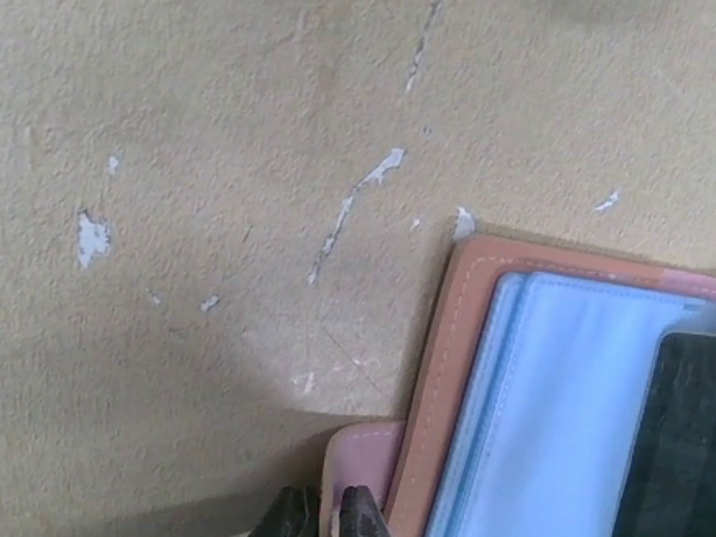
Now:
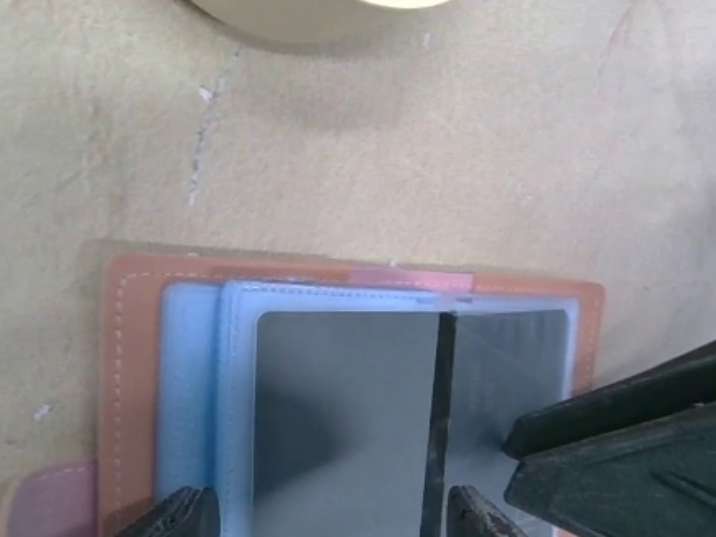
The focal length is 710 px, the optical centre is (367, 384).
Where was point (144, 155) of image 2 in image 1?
[366, 24]
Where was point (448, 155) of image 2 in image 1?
[710, 72]
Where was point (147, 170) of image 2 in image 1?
[366, 42]
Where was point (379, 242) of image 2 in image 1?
[605, 168]
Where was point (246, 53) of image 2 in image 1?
out of view
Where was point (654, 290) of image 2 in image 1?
out of view
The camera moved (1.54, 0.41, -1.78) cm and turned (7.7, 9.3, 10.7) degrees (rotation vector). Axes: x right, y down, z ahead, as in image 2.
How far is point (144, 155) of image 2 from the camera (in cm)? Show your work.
Match in image 1: (366, 24)
Lens distortion: small
Corrected for the turn = (366, 24) rotated by (-7.7, -9.3, -10.7) degrees = (197, 147)
Parallax in x = 197 − 144 = 53 px
Pixels from centre = 197 − 367 = -170 px
Depth = (focal length × move right − pixels from centre × move ahead) / parallax = (710 × 1.54 − (-170) × (-1.78)) / 53 = (1093.4 − 302.6) / 53 = 790.8 / 53 = 14.9 cm
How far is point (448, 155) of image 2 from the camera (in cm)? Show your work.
Match in image 1: (710, 72)
Lens distortion: small
Corrected for the turn = (710, 72) rotated by (-7.7, -9.3, -10.7) degrees = (517, 152)
Parallax in x = 517 − 448 = 69 px
Pixels from centre = 517 − 367 = 150 px
Depth = (focal length × move right − pixels from centre × move ahead) / parallax = (710 × 1.54 − 150 × (-1.78)) / 69 = (1093.4 − (-267)) / 69 = 1360.4 / 69 = 19.7 cm
